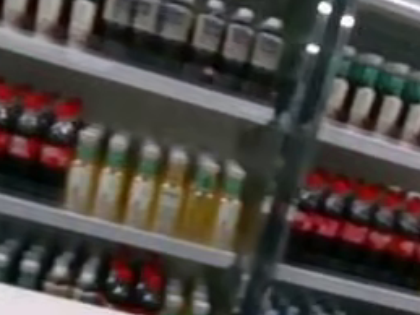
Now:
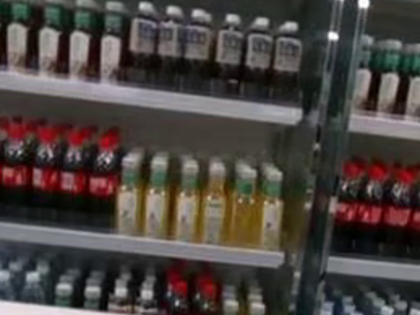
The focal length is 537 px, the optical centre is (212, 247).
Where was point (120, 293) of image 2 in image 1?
[59, 271]
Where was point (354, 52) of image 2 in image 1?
[333, 60]
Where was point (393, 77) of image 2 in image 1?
[368, 92]
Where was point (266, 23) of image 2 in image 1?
[250, 15]
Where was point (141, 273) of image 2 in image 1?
[85, 254]
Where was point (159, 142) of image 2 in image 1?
[122, 120]
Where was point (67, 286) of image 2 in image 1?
[2, 257]
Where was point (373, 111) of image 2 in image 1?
[345, 123]
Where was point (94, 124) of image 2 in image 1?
[56, 90]
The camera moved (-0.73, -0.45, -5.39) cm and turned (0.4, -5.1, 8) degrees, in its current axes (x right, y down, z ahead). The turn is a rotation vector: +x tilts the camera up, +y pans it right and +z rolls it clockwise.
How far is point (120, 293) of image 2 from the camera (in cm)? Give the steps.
Same point in image 1: (59, 271)
Lens distortion: small
Without the rotation = (59, 271) rotated by (-0.4, 5.1, -8) degrees = (114, 292)
Disparity in x = 114 - 120 = -6 px, too small to triangulate
Depth: about 137.0 cm
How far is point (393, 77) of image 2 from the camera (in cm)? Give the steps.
Same point in image 1: (368, 92)
Lens distortion: small
Without the rotation = (368, 92) rotated by (-0.4, 5.1, -8) degrees = (397, 68)
Disparity in y = 68 - 77 = -9 px, too small to triangulate
Depth: about 133.5 cm
